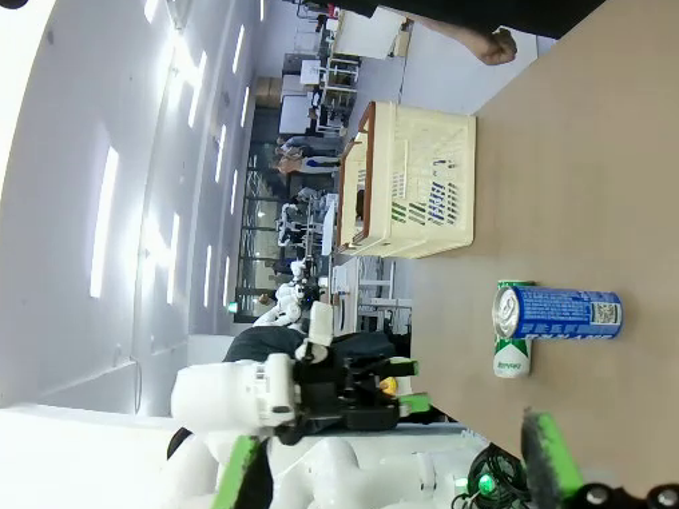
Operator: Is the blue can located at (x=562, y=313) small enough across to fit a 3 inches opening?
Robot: Yes
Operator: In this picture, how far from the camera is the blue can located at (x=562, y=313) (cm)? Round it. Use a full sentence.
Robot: Seen from the camera, the blue can located at (x=562, y=313) lies at a depth of 45 centimetres.
